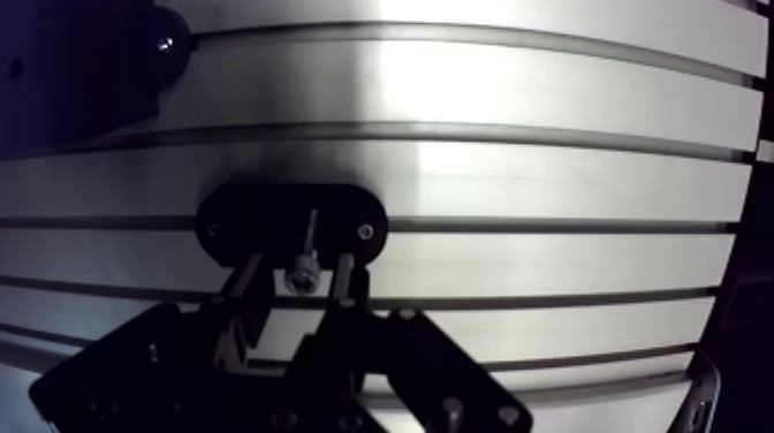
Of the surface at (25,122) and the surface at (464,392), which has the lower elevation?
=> surface at (25,122)
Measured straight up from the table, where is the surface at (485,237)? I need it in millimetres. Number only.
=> 0
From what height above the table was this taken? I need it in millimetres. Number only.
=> 217
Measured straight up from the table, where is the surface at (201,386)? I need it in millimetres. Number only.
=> 147
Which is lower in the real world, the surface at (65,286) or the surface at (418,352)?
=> surface at (65,286)
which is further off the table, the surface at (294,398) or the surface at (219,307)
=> surface at (294,398)
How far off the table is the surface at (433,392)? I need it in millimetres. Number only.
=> 136
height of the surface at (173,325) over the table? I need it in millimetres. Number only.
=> 116
